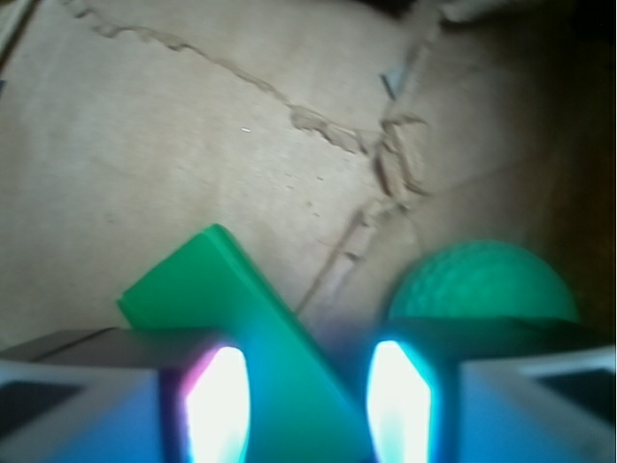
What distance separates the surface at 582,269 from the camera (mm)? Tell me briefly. It's roughly 84 mm from the lens.
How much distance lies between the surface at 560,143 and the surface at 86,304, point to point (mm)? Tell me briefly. roughly 142 mm
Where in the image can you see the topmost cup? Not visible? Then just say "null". null
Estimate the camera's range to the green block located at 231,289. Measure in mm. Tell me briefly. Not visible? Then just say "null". Estimated at 70 mm.
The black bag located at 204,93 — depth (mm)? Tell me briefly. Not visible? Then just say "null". null
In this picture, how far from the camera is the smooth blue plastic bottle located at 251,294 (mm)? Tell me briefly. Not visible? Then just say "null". null
